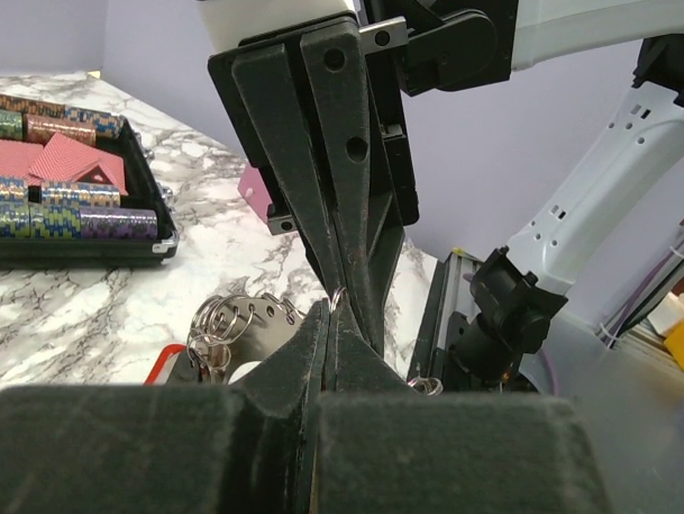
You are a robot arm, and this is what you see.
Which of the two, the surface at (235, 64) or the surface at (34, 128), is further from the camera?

the surface at (34, 128)

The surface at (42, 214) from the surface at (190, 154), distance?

about 335 mm

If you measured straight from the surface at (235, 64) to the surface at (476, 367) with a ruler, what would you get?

about 427 mm

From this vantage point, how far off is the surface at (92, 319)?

about 369 mm

